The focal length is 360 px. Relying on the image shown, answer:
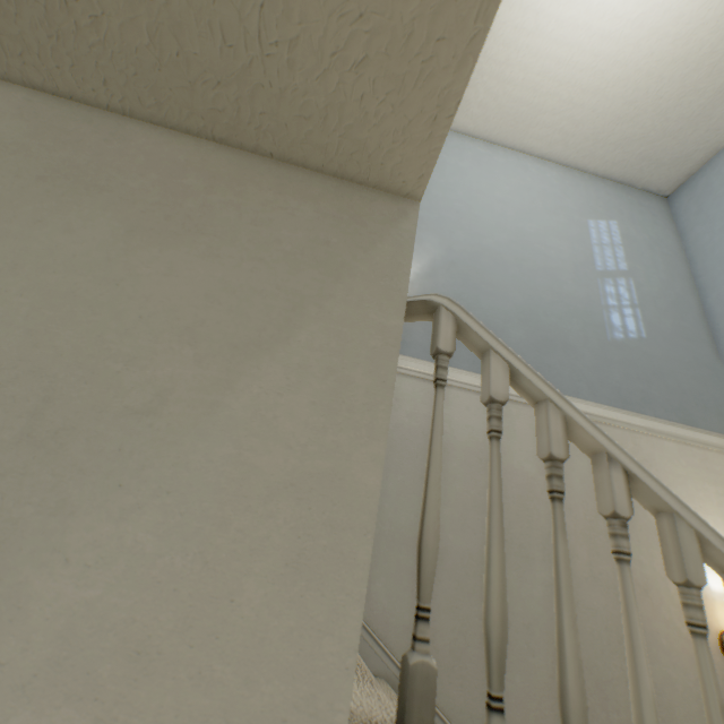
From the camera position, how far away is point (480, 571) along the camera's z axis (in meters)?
1.73

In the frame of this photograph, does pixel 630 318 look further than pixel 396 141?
Yes

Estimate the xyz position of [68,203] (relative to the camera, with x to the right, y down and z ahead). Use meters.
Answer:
(-0.60, -0.33, 0.74)

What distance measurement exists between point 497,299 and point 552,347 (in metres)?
0.49

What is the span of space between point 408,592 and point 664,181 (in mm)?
4160

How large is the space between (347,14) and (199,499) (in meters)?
0.86

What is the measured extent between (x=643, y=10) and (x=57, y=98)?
3519 mm

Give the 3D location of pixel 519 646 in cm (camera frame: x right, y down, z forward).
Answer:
(71, 128, 163)

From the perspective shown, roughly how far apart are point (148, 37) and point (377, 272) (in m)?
0.65

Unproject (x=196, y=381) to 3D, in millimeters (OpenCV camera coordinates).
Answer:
(-291, 35, 635)

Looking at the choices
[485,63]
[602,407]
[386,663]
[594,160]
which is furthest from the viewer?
[594,160]

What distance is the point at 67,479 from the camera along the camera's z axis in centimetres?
54

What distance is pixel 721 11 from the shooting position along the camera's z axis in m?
2.38

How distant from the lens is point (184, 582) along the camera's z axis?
509mm

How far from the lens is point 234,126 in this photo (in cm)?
86

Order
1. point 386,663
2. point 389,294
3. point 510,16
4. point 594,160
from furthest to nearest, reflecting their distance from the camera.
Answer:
1. point 594,160
2. point 510,16
3. point 386,663
4. point 389,294

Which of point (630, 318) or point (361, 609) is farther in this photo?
point (630, 318)

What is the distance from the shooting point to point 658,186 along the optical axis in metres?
3.43

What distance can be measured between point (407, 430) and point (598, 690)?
1402mm

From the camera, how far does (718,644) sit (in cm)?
179

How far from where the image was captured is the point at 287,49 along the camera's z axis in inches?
27.8

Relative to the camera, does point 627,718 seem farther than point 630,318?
No

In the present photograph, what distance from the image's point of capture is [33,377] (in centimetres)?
59
